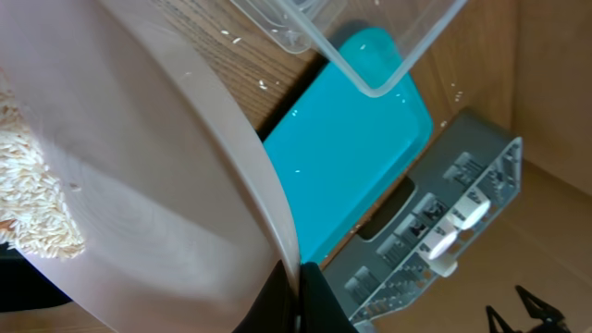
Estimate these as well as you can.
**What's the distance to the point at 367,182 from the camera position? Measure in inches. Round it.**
20 inches.

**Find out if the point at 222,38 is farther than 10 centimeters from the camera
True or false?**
True.

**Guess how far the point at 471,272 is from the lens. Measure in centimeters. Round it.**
99 centimeters.

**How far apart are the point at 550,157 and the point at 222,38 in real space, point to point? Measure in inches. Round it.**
37 inches.

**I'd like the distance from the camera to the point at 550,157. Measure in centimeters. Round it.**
80 centimeters.

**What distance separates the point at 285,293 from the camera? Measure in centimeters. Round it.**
7 centimeters.

